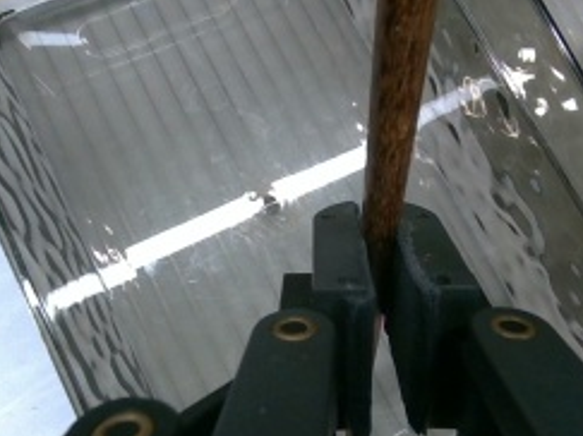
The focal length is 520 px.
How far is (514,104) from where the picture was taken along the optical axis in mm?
161

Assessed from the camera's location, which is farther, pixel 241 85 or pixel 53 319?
pixel 241 85

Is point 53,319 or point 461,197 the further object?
point 461,197

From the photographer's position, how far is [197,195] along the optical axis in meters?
0.225

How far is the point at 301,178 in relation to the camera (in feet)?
0.747

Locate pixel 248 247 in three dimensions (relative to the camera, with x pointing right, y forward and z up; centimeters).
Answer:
(-1.8, 22.1, -1.2)

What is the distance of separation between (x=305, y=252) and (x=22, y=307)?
11.4cm

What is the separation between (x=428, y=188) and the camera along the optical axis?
0.228 metres

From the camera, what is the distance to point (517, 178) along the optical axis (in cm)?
17.6

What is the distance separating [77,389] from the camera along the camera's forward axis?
0.135m

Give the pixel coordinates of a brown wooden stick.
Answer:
(401, 65)

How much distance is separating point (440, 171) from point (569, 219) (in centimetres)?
7.5

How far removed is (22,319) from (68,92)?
9.7cm

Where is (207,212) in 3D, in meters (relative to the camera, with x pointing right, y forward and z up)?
(-0.035, 0.223, 0.003)

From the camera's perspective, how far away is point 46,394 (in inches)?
8.16

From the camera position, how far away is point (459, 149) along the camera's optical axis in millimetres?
204

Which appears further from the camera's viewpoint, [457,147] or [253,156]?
[253,156]

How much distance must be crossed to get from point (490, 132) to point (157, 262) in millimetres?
140
